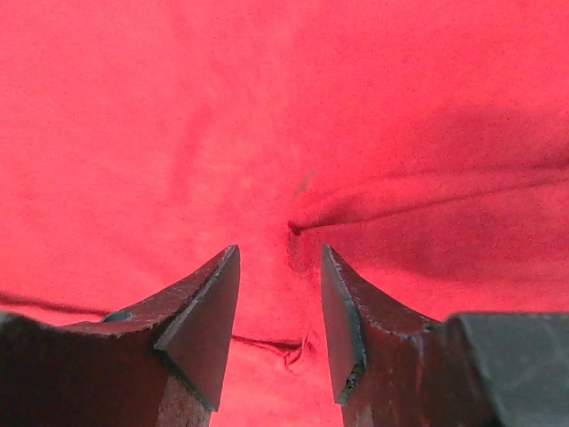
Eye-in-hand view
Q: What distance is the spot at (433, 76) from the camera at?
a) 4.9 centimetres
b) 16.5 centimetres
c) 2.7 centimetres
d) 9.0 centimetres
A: b) 16.5 centimetres
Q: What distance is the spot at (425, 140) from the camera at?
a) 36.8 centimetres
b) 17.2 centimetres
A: b) 17.2 centimetres
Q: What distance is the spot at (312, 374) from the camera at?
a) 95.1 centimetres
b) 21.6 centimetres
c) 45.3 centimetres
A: b) 21.6 centimetres
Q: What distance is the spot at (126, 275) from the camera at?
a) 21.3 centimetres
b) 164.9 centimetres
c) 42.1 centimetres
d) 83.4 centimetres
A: a) 21.3 centimetres
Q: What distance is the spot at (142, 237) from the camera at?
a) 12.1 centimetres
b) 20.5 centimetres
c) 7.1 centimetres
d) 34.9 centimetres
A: b) 20.5 centimetres
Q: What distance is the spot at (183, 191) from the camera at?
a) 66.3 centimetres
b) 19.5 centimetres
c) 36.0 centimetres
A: b) 19.5 centimetres
